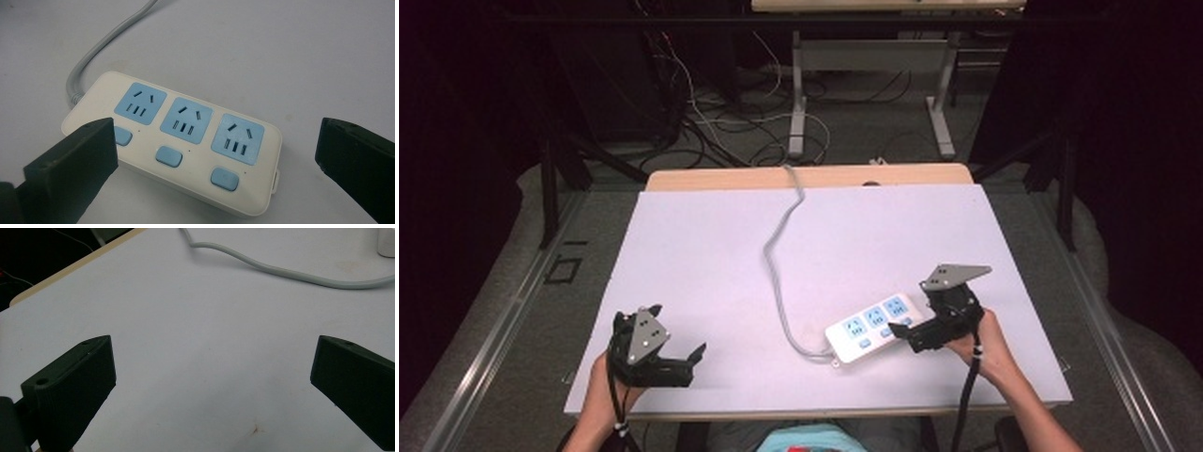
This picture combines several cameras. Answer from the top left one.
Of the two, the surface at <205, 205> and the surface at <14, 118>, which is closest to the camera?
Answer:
The surface at <205, 205>.
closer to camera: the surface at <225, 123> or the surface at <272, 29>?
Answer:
The surface at <225, 123>.
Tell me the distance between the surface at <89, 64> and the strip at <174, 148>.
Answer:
About 6.1 inches.
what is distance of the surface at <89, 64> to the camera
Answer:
About 9.0 inches.
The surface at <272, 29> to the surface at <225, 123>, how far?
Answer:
About 6.7 inches.
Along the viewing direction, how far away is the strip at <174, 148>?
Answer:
About 5.9 inches.
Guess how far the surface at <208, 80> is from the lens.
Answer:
About 8.6 inches.
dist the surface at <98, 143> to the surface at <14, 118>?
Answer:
About 7.2 inches.
